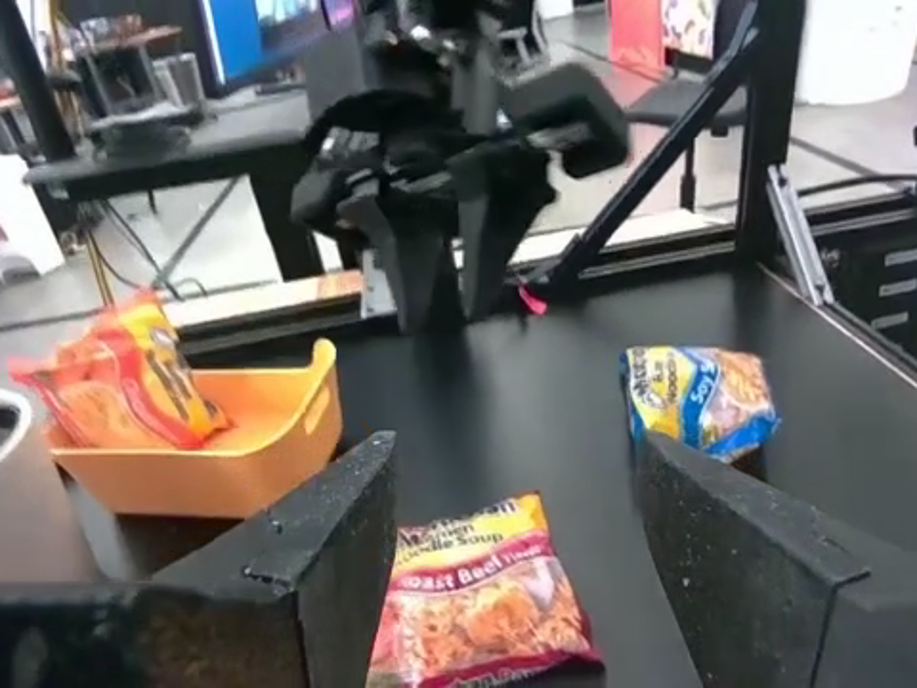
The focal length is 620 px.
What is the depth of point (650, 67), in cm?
500.5
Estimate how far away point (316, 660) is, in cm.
6.4
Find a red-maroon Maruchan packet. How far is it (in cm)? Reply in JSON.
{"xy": [486, 622], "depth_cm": 32.7}
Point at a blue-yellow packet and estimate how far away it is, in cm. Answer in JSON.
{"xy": [694, 388], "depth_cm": 45.0}
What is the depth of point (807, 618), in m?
0.062
